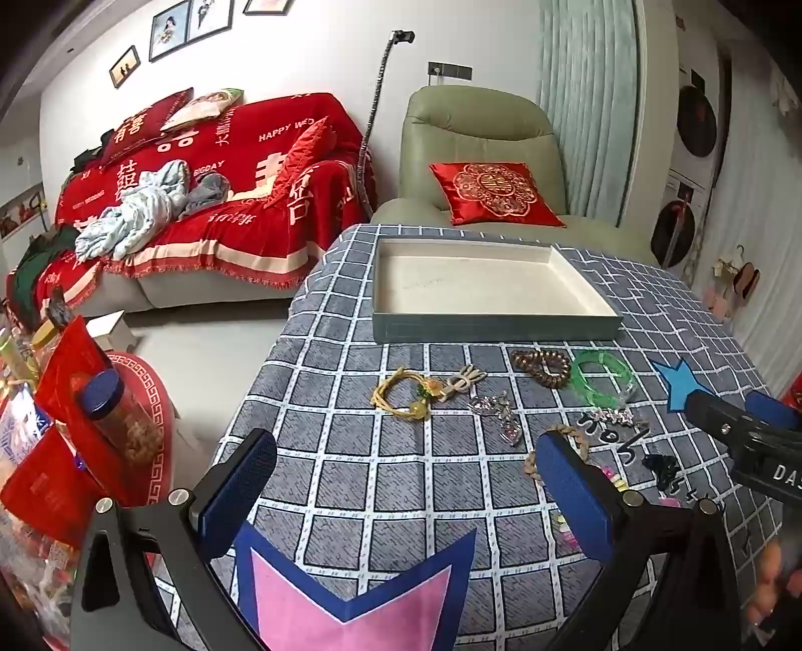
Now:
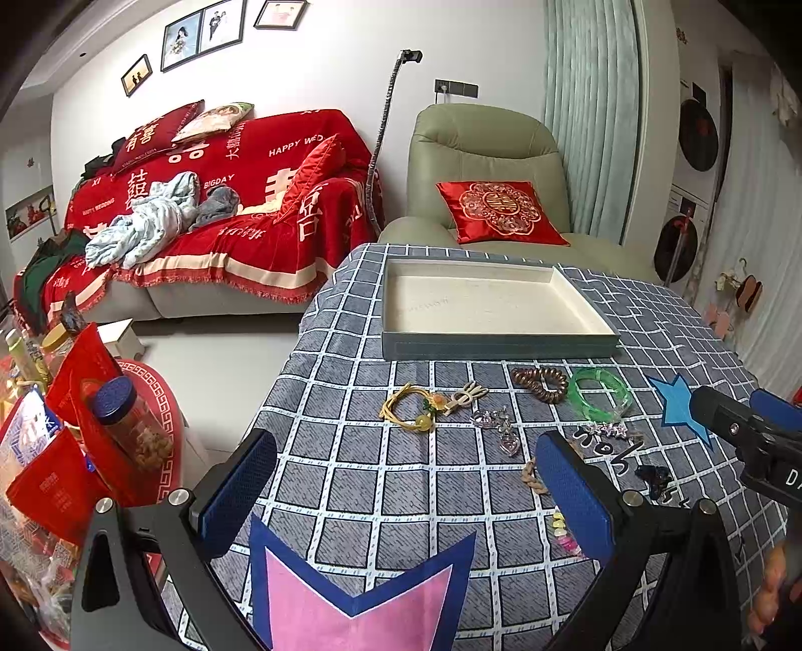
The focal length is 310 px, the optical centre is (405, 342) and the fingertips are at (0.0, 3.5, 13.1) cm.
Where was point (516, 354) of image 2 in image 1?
[515, 335]
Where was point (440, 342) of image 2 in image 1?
[435, 323]
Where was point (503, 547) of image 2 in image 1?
[505, 544]
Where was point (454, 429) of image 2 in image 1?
[451, 417]
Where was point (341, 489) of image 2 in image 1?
[330, 484]
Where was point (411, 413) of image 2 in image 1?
[404, 400]
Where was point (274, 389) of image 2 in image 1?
[259, 376]
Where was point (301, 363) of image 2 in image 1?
[288, 348]
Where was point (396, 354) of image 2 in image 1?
[388, 337]
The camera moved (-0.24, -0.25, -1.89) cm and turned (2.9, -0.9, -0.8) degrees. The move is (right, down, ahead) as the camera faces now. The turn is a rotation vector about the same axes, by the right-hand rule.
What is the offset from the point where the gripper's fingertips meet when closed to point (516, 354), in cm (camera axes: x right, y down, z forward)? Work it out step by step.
Same point in image 1: (515, 335)
Lens distortion: small
Corrected for the turn = (515, 335) rotated by (-2.9, 0.9, 0.8) degrees = (521, 352)
Parallax in x = 521 - 516 = 5 px, too small to triangulate
Depth by eye ≈ 32.3 cm
Right of the camera ≈ 12.1 cm
Down from the camera ≈ 1.3 cm
From the fingertips = (right, down, depth) - fingertips = (12.1, 1.3, 32.3) - (0.0, 3.5, 13.1) = (12.1, -2.2, 19.2) cm
Between the fingers? no
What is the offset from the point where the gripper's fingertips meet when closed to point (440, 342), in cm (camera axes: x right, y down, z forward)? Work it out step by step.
Same point in image 1: (435, 323)
Lens distortion: small
Corrected for the turn = (435, 323) rotated by (-2.9, 0.9, 0.8) degrees = (440, 339)
Parallax in y = 339 - 342 = -3 px, too small to triangulate
Depth by eye ≈ 30.9 cm
Right of the camera = (x - centre x) · depth / focal length = (440 - 405) · 30.9 / 310 = 3.5 cm
Down from the camera = (y - centre y) · depth / focal length = (342 - 342) · 30.9 / 310 = 0.0 cm
From the fingertips = (right, down, depth) - fingertips = (3.5, 0.0, 30.9) - (0.0, 3.5, 13.1) = (3.5, -3.5, 17.8) cm
Between the fingers? no
